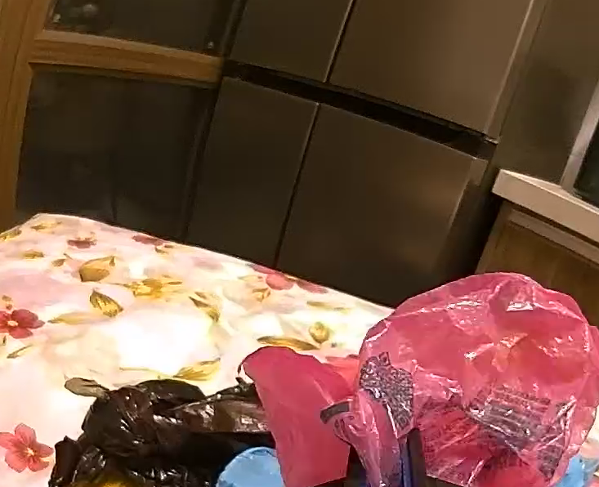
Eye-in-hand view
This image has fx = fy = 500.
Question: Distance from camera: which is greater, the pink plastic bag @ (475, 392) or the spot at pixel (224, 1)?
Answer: The spot at pixel (224, 1)

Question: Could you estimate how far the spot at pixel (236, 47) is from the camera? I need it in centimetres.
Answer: 117.6 cm

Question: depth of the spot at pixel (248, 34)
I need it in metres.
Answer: 1.146 m

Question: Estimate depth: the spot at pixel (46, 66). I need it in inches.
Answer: 36.6 in

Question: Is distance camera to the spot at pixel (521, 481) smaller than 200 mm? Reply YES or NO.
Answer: YES

